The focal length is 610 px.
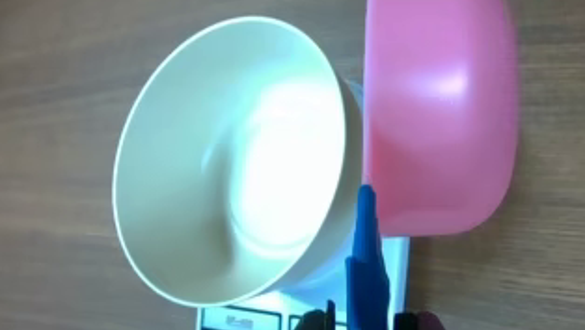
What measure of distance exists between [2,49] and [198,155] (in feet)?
1.346

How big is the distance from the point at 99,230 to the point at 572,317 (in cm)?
39.6

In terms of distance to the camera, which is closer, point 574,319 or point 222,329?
point 574,319

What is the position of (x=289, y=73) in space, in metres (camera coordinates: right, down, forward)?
(0.000, -0.059, 0.389)

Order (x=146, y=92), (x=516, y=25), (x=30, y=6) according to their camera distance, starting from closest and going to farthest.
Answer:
(x=516, y=25)
(x=146, y=92)
(x=30, y=6)

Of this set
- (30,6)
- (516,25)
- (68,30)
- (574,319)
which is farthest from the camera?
(30,6)

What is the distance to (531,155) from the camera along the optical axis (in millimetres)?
347

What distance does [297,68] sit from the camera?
377 millimetres

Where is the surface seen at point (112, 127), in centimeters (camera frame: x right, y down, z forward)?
(-16.1, -3.5, 57.7)

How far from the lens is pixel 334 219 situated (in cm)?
30.9

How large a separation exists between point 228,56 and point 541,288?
9.24 inches

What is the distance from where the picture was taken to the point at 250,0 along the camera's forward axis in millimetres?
512

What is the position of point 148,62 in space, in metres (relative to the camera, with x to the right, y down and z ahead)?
(-0.129, -0.094, 0.568)

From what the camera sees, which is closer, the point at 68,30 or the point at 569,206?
the point at 569,206

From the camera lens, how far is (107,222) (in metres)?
0.551

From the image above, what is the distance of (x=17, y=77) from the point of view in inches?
27.01

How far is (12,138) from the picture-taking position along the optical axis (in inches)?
26.20

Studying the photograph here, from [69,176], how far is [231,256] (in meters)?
0.260

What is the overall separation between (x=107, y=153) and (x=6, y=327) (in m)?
0.184

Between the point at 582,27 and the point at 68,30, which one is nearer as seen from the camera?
the point at 582,27

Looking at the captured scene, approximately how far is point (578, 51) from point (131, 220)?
0.291 metres

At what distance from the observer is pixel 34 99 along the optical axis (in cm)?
65.8

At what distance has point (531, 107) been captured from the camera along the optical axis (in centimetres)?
35.2
